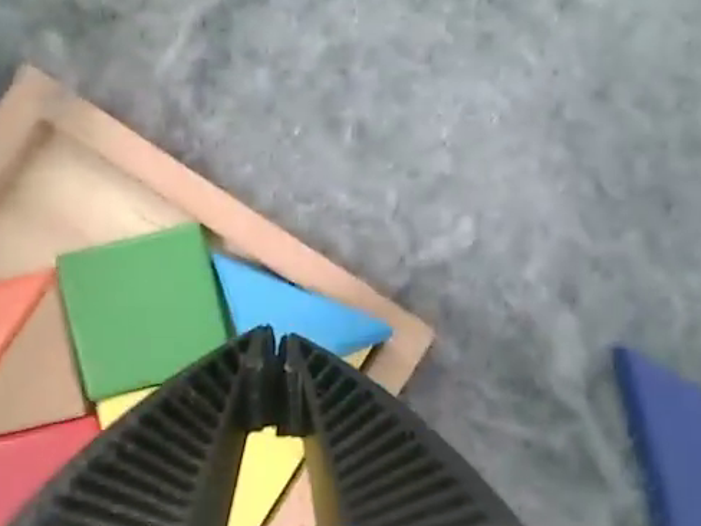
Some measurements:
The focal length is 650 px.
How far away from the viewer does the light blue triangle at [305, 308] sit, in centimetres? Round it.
16 centimetres.
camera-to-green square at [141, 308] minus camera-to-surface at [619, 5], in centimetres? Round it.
-3 centimetres.
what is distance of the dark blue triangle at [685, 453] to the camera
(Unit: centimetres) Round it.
18 centimetres.
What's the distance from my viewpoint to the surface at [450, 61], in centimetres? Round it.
18 centimetres.
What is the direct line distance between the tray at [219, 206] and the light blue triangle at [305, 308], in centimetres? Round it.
3 centimetres.
